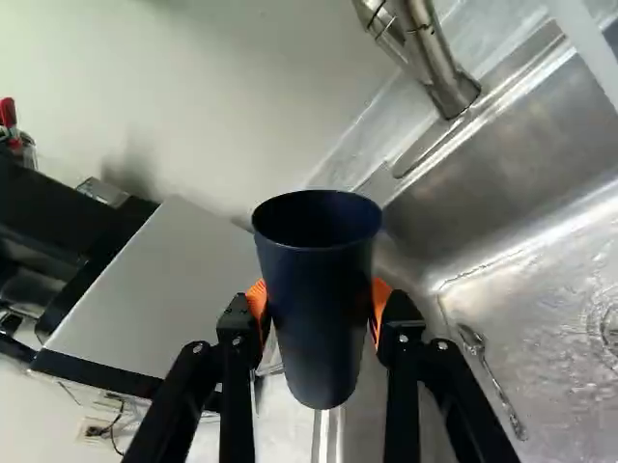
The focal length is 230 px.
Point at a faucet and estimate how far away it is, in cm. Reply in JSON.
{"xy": [404, 26], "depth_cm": 21.9}
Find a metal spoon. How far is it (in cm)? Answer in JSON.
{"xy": [475, 342], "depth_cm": 36.1}
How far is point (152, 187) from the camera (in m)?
0.601
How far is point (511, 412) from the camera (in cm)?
29.2
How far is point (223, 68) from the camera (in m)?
0.402
